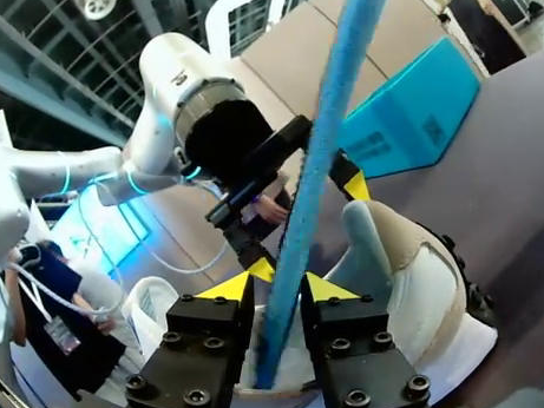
> what's the real distance the shoe near 404,270 to point 319,83
Give it in feet.
Best guess: 6.5 feet.
> what's the real distance point 381,35 to point 116,31
Give it in feet.
Best guess: 14.8 feet.
> what's the real distance point 150,21 to point 97,225
Give it in feet.
Best guess: 13.6 feet.
> what's the real distance point 466,261 to point 349,176
Give it in feet.
Best guess: 0.4 feet.
> I'd like the distance from the camera to the shoe near 404,270. Give it in feet.
Roughly 0.3 feet.
